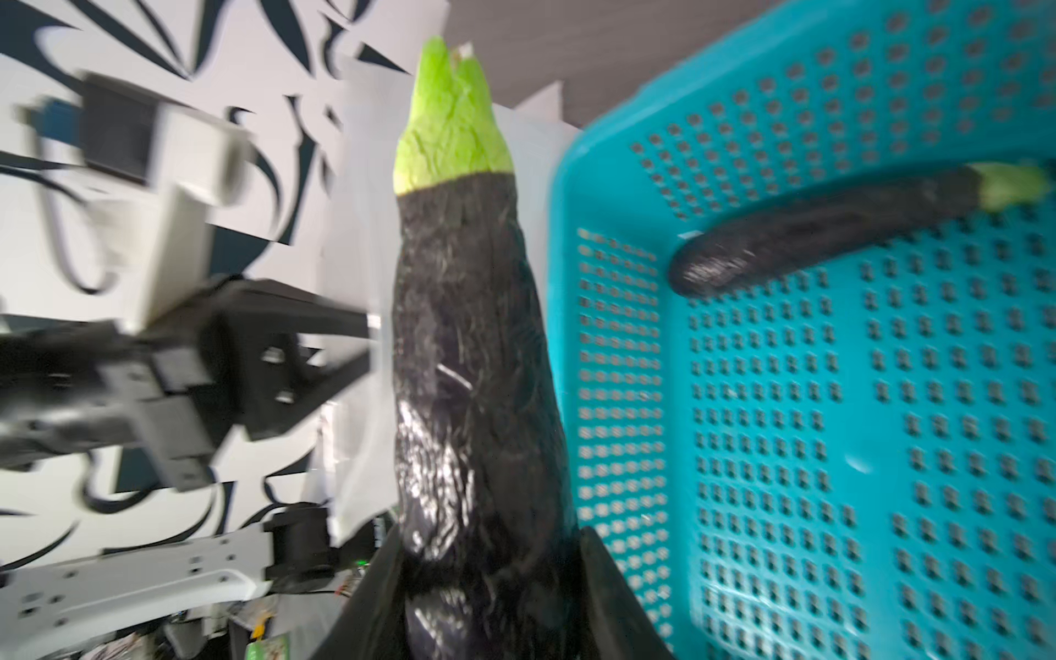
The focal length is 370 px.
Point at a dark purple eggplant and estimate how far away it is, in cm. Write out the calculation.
Position in the image: (473, 342)
Opposite edges: (393, 355), (546, 346)
Size in the image = sqrt((546 - 393)**2 + (355 - 346)**2) = 153 px
Physical size ~ 3.1 cm
Depth = focal length * physical size / size in the image = 370 * 3.1 / 153 = 7.5 cm
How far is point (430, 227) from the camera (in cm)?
7.4
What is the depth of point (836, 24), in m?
0.144
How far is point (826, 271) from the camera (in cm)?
21.4
